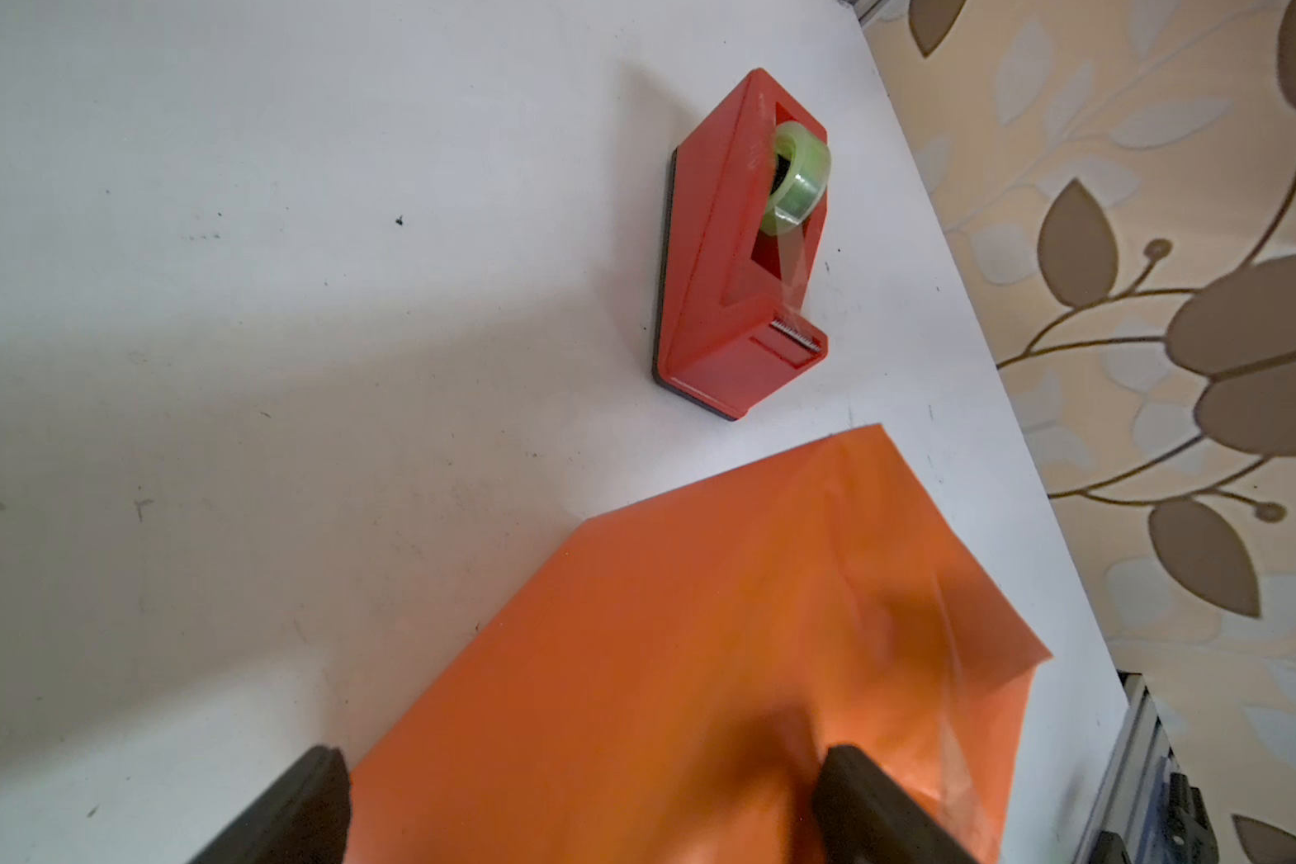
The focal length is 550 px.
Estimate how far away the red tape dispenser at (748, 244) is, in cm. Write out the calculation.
True size ≈ 7.7 cm
Edge pixels: (666, 236), (817, 251)
Size in pixels = √((817 - 666)² + (251 - 236)²) = 152 px
Depth = focal length · true size / size in pixels = 550 · 7.7 / 152 = 27.9 cm
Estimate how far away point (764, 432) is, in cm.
32.2
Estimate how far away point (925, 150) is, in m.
0.61
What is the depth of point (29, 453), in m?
0.15
